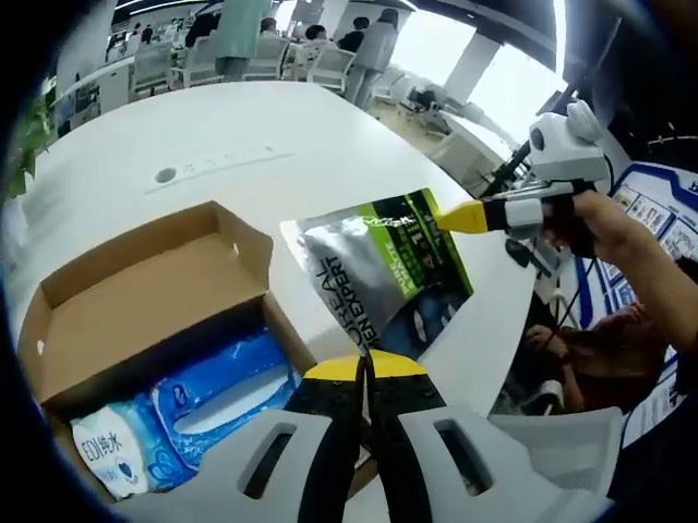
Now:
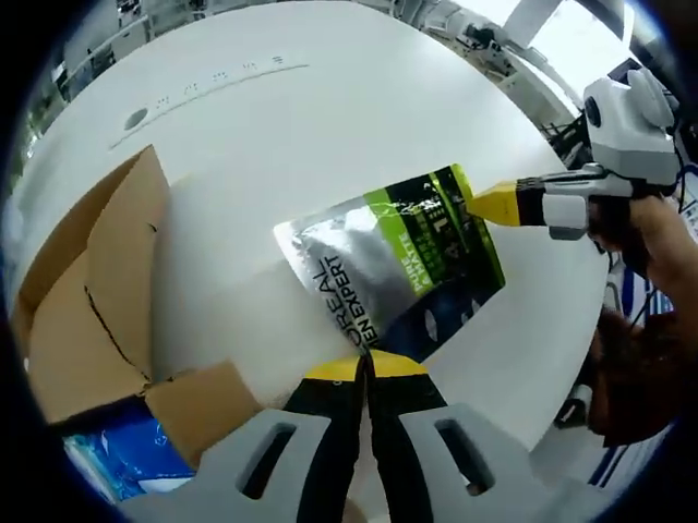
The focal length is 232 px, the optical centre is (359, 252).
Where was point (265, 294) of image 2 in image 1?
[289, 291]
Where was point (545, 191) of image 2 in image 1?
moved
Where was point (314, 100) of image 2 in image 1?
[300, 186]
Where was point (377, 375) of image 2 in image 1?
on the gripper
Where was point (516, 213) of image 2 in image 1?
moved
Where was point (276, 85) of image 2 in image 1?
[274, 172]
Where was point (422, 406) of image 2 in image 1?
on the gripper
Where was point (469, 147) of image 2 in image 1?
hidden
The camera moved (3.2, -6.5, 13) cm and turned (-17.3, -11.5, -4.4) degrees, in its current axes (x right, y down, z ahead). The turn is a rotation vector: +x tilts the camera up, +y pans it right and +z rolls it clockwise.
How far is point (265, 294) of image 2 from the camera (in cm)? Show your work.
Match in image 1: (289, 291)
Lens distortion: small
Corrected for the turn = (289, 291) rotated by (17.3, 11.5, 4.4) degrees = (338, 217)
Shift in y = 217 - 294 = -77 px
Pixels from centre = 217 - 252 = -35 px
Depth = (focal length * move down - pixels from centre * move ahead) / shift = (232 * (-6.5) - (-35) * 13) / (-77) = (-1508 - (-455)) / (-77) = -1053 / (-77) = 13.7 cm
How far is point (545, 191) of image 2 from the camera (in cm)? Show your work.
Match in image 1: it moved, so can't triangulate
Depth by eye ~ 10.0 cm
